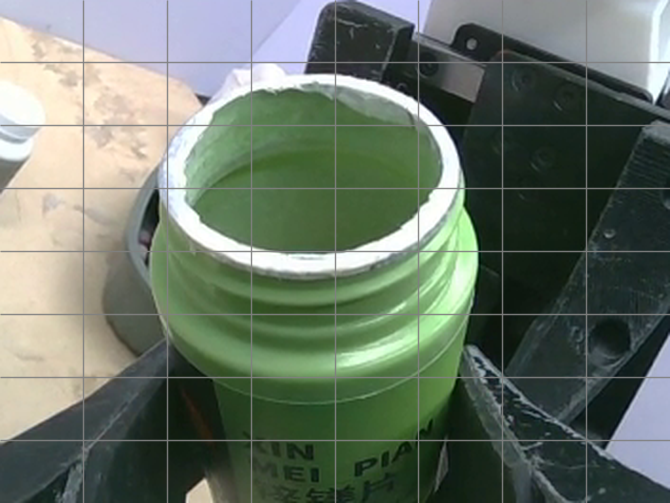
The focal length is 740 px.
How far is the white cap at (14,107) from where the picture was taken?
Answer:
Somewhere near 46.9 cm.
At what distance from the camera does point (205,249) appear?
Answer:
Maybe 9.0 cm.
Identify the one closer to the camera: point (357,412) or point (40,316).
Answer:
The closer one is point (357,412).
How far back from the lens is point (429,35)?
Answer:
About 18.6 cm from the camera.
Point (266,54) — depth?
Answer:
Its depth is about 97.1 cm.
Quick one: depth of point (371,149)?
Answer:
Depth: 11.5 cm.
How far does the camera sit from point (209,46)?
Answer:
Its depth is about 91.8 cm.
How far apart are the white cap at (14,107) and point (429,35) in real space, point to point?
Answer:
I get 36.4 cm.
